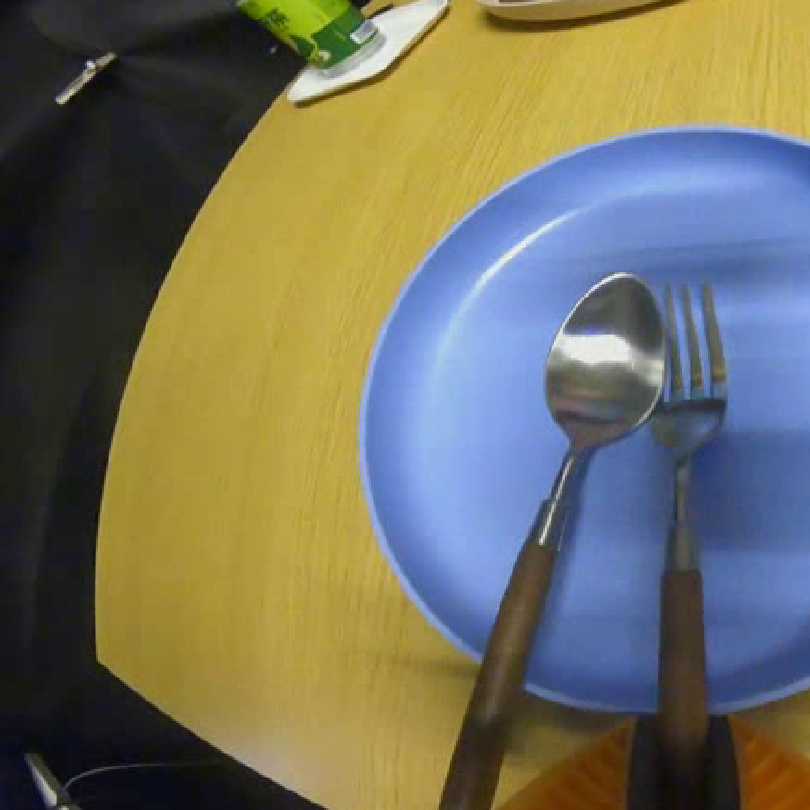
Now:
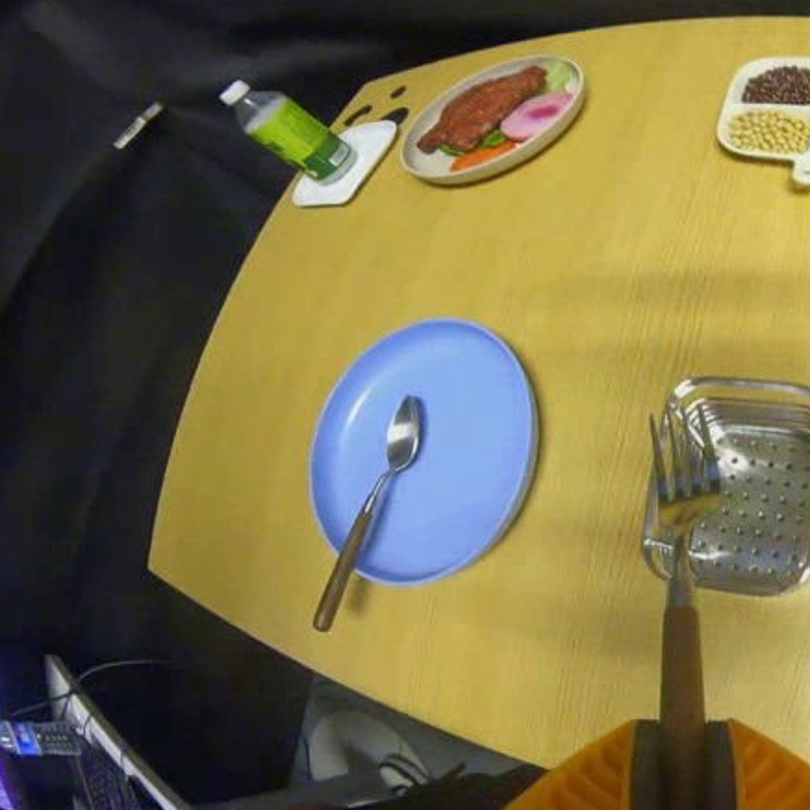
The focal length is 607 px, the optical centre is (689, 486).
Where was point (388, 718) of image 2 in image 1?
hidden
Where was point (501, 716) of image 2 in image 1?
out of view
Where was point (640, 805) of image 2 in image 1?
on the gripper
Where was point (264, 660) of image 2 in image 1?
hidden
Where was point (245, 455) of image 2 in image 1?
[220, 463]
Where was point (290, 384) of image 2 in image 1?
[295, 327]
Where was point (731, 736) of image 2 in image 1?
on the gripper
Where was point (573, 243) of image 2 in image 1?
out of view
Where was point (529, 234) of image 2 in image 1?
[752, 58]
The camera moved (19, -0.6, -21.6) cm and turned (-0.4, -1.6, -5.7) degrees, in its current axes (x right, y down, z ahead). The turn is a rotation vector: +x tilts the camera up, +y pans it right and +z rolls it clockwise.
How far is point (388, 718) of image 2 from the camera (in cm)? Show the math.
Same point in image 1: hidden, so can't triangulate
Estimated depth ≈ 123.8 cm
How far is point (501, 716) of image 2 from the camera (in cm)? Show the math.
Same point in image 1: out of view, so can't triangulate
Estimated depth ≈ 37.0 cm
